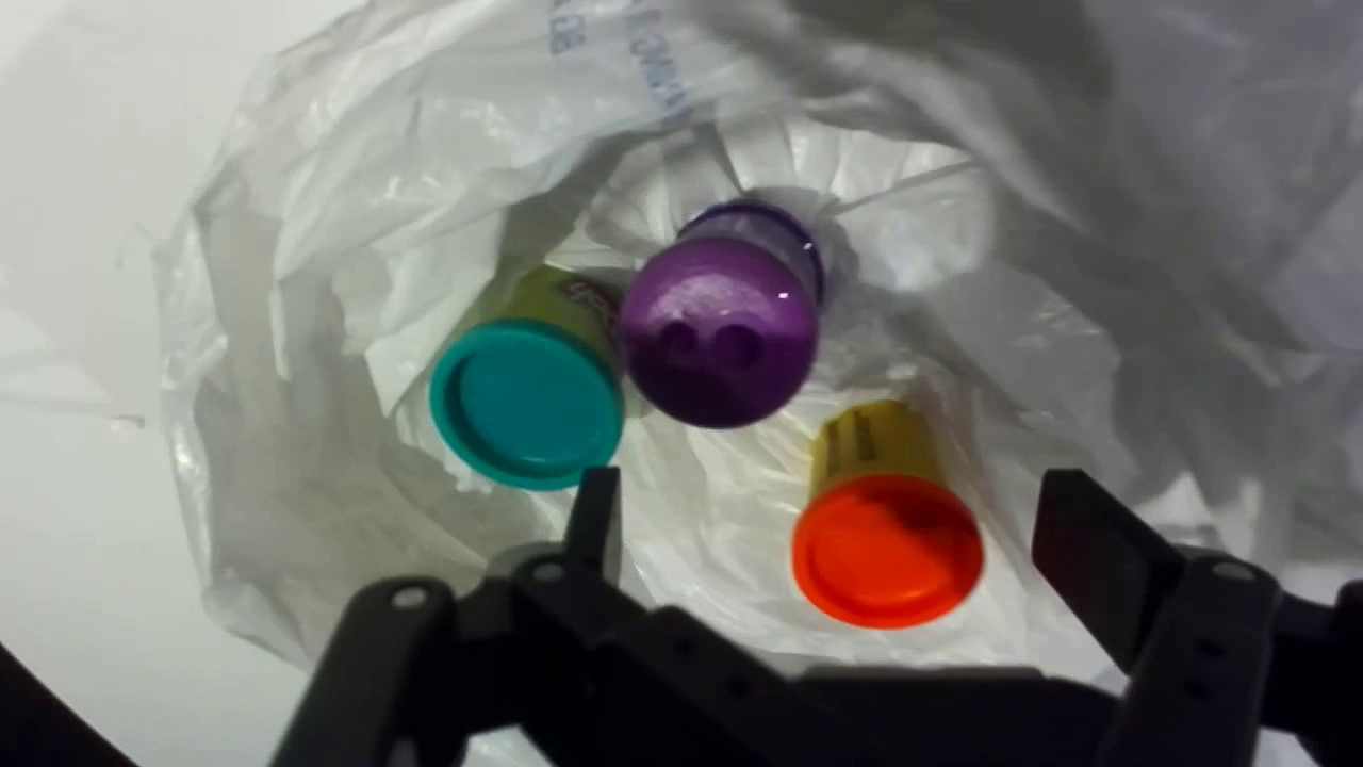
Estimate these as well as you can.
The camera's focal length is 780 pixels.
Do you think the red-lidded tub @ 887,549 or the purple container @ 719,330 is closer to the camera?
the purple container

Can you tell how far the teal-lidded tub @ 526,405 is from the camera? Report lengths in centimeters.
20.5 centimeters

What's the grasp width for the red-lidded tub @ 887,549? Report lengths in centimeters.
4.7 centimeters

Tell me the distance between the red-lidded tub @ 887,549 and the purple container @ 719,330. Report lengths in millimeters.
86 millimeters

